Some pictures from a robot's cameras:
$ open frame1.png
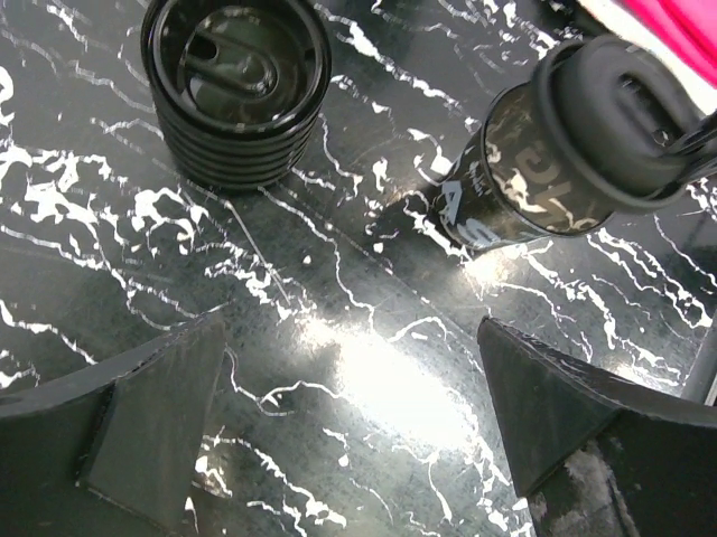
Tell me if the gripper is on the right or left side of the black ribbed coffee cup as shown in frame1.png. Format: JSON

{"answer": "right"}

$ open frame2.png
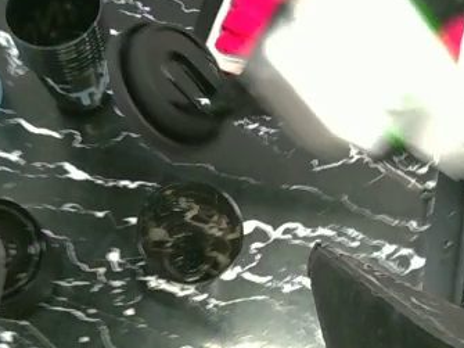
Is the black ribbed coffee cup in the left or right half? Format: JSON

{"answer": "left"}

